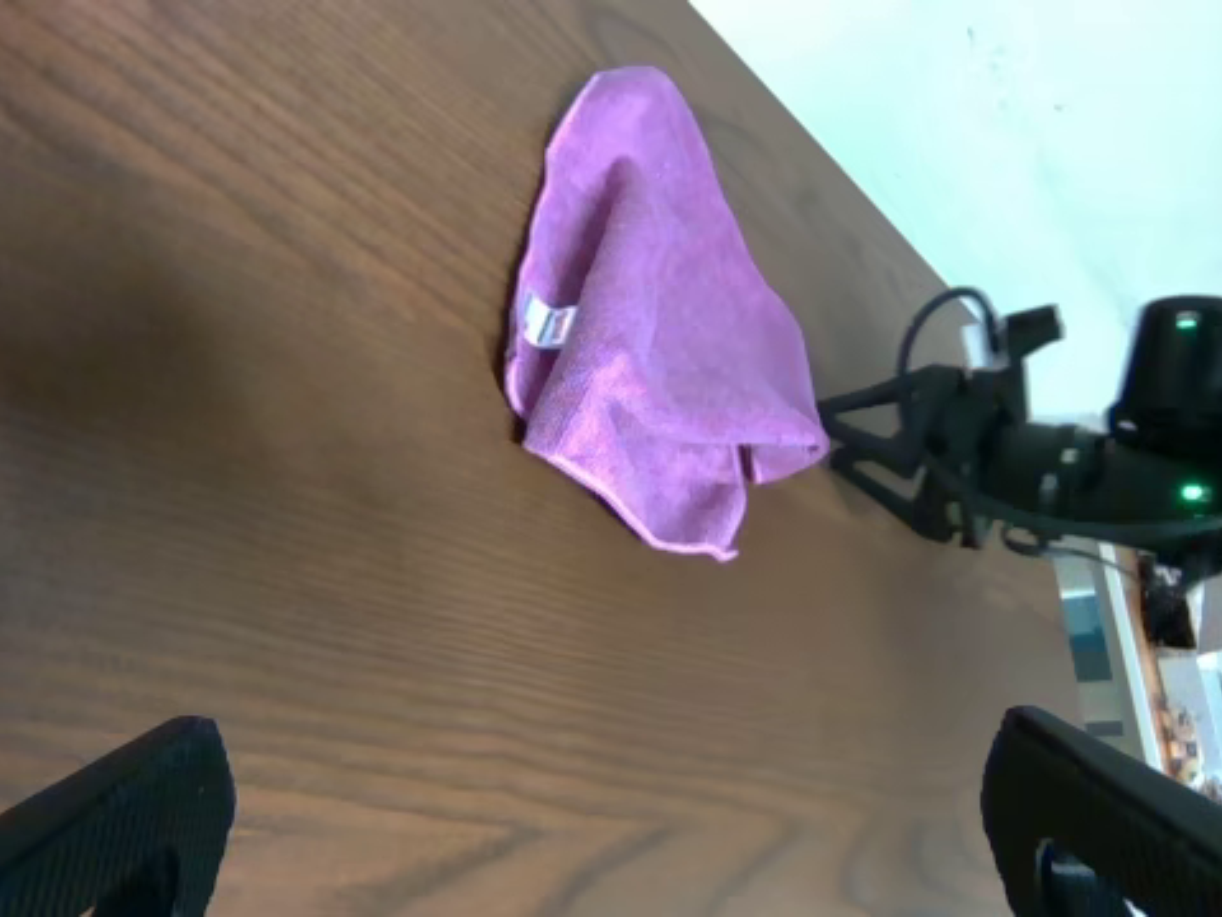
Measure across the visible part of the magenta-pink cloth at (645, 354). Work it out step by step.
Actual size: about 21.0 cm
Edges: (547, 156), (735, 535)
Size in the image = sqrt((735 - 547)^2 + (535 - 156)^2) = 423 px
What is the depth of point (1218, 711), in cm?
119.7
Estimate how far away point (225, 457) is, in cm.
24.9
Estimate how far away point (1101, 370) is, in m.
1.12
